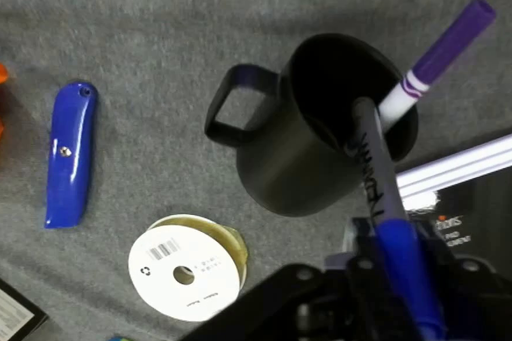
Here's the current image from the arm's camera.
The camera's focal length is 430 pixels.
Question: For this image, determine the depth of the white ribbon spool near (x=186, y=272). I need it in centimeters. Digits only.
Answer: 39

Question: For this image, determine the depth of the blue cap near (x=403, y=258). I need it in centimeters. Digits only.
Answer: 14

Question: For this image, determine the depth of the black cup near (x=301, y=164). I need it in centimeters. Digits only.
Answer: 22

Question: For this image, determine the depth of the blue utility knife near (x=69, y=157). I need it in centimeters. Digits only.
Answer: 35

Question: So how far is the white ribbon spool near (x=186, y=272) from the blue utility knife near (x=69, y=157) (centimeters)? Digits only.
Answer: 14

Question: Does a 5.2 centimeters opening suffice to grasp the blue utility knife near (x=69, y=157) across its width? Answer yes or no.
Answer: Yes

